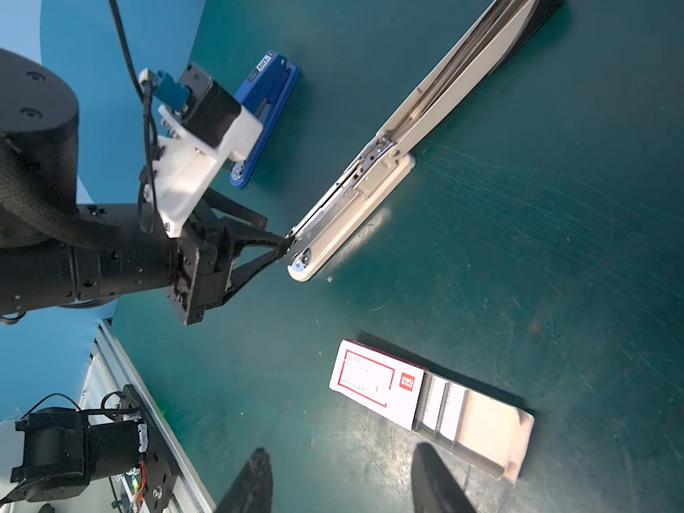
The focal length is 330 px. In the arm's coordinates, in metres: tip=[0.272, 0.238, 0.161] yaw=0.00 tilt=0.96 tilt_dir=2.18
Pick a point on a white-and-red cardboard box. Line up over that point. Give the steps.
White-and-red cardboard box: at (371, 380)
Going straight down, the gripper lands at: (481, 412)
Error right in the image: about -0.072 m
Error up in the image: about 0.017 m
Image right, in the arm's axes = (cos(yaw), sin(yaw)) = (cos(0.00), sin(0.00)) = (1.000, 0.000)
Image up, in the arm's axes = (-sin(yaw), cos(yaw)) = (0.000, 1.000)
Move = error right * image right + error up * image up = -0.072 * (1.000, 0.000) + 0.017 * (0.000, 1.000) = (-0.072, 0.017) m
Goal = tip + move = (0.272, 0.238) + (-0.072, 0.017) = (0.200, 0.255) m
Length of the move = sqrt((-0.072)^2 + 0.017^2) = 0.074 m
Lined up before moving (within 0.02 m)? 0.074 >= 0.02, so no
